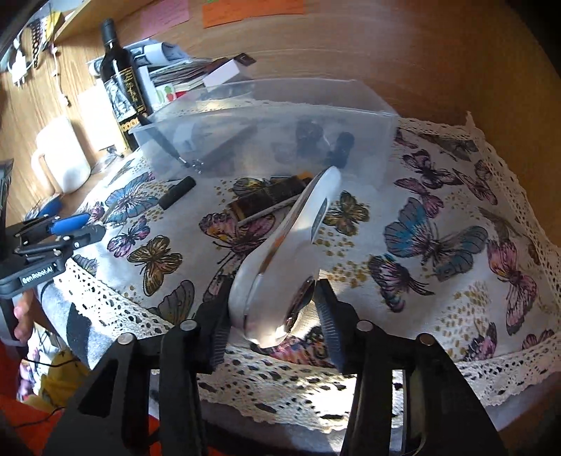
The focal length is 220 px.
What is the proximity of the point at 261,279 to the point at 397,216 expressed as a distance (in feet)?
0.433

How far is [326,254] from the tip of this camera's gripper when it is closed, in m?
0.042

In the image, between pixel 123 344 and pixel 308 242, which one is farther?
pixel 308 242

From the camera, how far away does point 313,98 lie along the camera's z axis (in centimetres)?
27.2

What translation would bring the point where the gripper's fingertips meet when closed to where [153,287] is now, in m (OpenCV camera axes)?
(-0.089, 0.003, 0.005)

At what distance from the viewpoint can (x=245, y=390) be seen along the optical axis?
0.087m

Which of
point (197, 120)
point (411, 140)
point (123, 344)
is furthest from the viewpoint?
point (411, 140)

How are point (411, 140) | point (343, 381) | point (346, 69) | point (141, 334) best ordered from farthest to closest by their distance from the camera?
1. point (346, 69)
2. point (411, 140)
3. point (141, 334)
4. point (343, 381)

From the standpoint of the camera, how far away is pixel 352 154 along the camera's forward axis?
0.171 metres

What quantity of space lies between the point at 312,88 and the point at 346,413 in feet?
1.129

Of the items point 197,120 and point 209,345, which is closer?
point 209,345

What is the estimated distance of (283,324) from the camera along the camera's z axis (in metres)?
0.094

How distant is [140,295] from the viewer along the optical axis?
0.425ft

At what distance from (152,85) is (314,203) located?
387 mm

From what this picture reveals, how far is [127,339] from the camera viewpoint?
0.199ft

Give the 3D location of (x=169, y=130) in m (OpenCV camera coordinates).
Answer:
(-0.100, -0.097, 0.171)

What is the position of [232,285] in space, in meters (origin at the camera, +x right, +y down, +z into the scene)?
(-0.019, 0.024, 0.095)

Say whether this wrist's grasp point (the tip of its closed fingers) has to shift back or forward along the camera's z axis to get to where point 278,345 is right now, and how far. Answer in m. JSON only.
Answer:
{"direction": "back", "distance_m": 0.025}

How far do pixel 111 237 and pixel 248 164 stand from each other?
15.8 centimetres

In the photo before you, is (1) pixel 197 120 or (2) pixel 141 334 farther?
(1) pixel 197 120

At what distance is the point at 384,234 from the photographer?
0.489 ft

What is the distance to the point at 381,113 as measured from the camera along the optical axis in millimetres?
134

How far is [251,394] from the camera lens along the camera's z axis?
3.35 inches

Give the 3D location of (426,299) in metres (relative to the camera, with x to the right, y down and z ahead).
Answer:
(0.093, 0.041, 0.105)

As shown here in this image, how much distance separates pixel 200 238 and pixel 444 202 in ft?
0.750

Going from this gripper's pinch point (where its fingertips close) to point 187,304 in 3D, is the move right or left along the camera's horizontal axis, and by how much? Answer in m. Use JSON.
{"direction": "left", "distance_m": 0.057}

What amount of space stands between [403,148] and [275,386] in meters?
0.292
